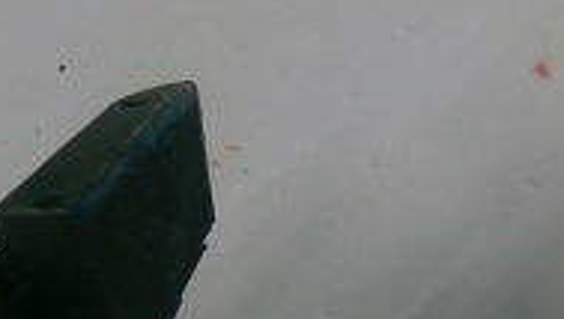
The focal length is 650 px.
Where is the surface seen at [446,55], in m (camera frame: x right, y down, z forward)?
(0.041, -0.026, 0.156)

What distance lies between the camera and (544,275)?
121 mm

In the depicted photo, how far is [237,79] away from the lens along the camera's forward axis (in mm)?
175

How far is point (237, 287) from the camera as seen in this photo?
0.145m

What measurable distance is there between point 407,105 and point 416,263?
4.0 centimetres

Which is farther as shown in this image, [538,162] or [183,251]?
[538,162]

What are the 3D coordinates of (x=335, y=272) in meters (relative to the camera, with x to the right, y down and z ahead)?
(0.012, 0.024, 0.138)

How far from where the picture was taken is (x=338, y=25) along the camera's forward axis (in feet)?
0.567

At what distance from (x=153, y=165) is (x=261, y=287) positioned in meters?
0.060

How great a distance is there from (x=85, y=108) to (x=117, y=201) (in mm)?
113

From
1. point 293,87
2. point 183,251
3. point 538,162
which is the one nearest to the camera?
point 183,251

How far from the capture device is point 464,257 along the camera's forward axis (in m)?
0.129

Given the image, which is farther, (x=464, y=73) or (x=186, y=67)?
(x=186, y=67)

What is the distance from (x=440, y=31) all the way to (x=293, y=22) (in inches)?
1.61

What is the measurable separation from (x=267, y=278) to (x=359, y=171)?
32 millimetres

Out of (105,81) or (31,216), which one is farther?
(105,81)

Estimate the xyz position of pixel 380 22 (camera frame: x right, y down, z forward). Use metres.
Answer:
(0.026, -0.036, 0.169)

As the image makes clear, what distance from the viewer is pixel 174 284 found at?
97 millimetres

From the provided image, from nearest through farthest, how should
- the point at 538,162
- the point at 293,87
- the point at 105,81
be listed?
the point at 538,162, the point at 293,87, the point at 105,81

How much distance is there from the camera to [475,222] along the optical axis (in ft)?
0.433

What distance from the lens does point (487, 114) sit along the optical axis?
0.144 metres

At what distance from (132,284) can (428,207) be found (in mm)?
73

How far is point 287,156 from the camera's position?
15.7cm
